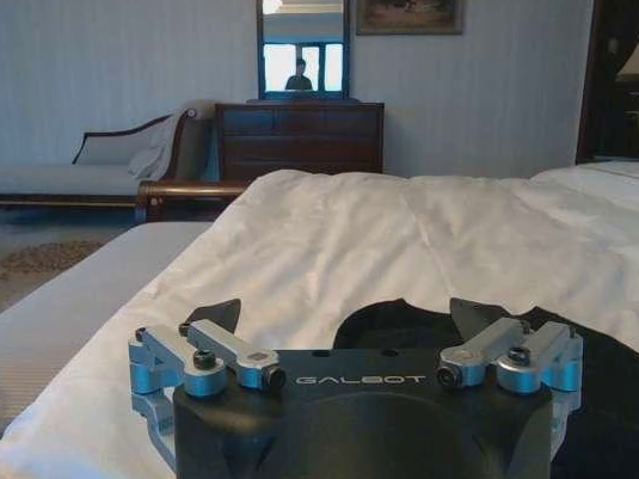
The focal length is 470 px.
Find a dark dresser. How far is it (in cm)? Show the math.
Pixel: (333, 137)
Endpoints: (218, 142), (383, 133)
Apparent size = sqrt((383 - 218)^2 + (142 - 133)^2) = 165 px
Actual size: about 114.0 cm
Depth = focal length * actual size / apparent size = 470 * 114.0 / 165 = 324.7 cm
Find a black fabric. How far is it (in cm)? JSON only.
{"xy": [633, 430], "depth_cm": 36.5}
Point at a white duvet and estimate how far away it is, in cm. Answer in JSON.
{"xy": [596, 243], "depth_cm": 94.6}
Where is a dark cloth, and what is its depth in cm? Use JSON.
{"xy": [299, 81], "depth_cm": 361.8}
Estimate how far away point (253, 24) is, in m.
3.566
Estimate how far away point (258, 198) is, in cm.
134.5
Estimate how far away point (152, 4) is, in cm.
356.3
